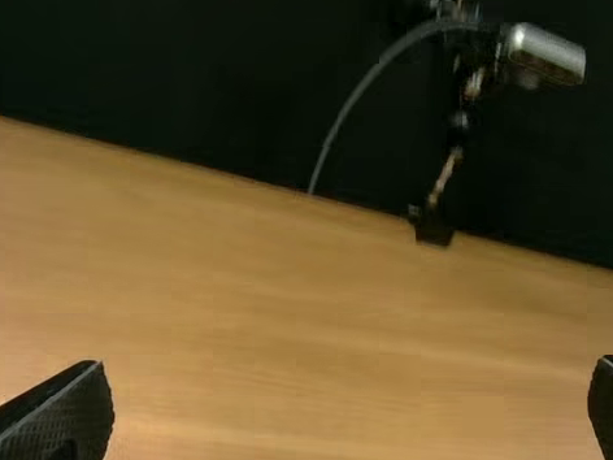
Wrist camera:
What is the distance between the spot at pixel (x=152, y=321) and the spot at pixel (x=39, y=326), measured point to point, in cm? 7.5 centimetres
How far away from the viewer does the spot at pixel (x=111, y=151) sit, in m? 0.591 metres
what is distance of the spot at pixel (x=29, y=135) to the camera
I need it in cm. 56.8 centimetres
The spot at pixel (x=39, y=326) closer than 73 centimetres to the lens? yes
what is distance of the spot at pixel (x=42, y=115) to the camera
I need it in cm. 64.2 centimetres
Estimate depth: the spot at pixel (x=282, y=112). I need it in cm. 65.8 centimetres
